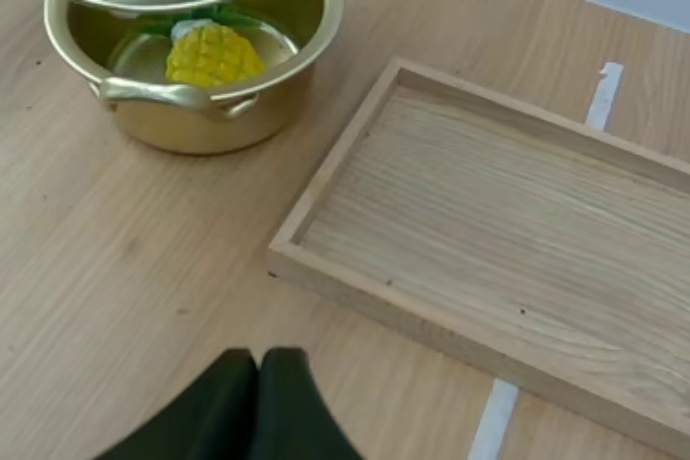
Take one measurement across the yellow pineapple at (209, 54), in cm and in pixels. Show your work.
Physical size: about 4.8 cm
Edges: (167, 62), (252, 46)
Size in the image = sqrt((252 - 167)^2 + (62 - 46)^2) = 86 px
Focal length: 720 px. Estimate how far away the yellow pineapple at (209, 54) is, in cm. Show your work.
Depth = focal length * physical size / size in the image = 720 * 4.8 / 86 = 40.2 cm
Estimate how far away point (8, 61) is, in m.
0.461
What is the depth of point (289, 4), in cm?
45.8
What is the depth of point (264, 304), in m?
0.365
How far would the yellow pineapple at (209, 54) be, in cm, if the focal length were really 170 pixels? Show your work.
Depth = focal length * physical size / size in the image = 170 * 4.8 / 86 = 9.5 cm
